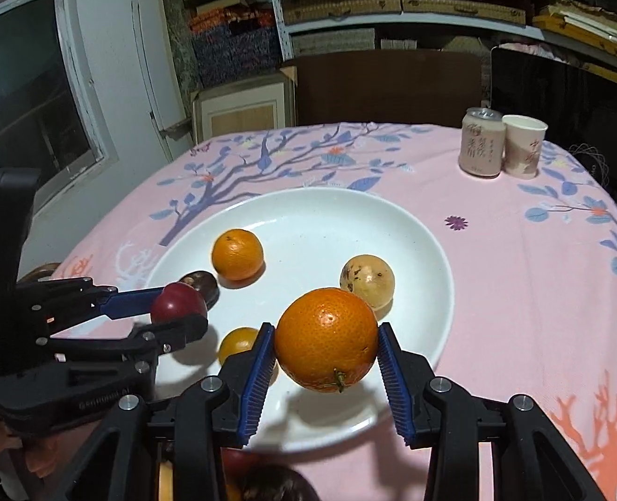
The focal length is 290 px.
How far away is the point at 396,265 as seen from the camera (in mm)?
236

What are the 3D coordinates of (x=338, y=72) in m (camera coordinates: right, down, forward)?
(0.123, -0.795, 1.104)

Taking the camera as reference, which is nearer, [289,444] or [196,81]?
[289,444]

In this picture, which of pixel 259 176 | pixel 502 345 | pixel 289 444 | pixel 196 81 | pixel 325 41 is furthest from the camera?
pixel 196 81

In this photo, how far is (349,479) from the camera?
12.7 cm

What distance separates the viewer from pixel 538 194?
289mm

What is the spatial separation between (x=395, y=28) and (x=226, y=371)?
4.539 feet

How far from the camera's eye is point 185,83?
137.1cm

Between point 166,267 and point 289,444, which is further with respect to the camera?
point 166,267

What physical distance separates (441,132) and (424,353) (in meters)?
0.462

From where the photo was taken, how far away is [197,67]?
54.50 inches

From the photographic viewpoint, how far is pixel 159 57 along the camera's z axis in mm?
1145

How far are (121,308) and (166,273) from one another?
0.088 meters

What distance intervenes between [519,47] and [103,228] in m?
1.489

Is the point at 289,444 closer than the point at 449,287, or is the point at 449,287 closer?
the point at 289,444

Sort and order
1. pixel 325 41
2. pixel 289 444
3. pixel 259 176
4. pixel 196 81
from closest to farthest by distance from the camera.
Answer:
pixel 289 444 < pixel 259 176 < pixel 325 41 < pixel 196 81

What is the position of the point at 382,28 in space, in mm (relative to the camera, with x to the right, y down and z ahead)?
(303, -984, 957)

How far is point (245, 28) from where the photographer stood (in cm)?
125.9

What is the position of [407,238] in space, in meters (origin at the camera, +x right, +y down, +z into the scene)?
(0.085, -0.010, 0.240)

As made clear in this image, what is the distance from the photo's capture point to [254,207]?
311 mm

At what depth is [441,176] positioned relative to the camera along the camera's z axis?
1.182 ft

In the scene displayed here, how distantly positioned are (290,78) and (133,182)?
0.934 m

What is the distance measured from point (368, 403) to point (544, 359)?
13.6cm
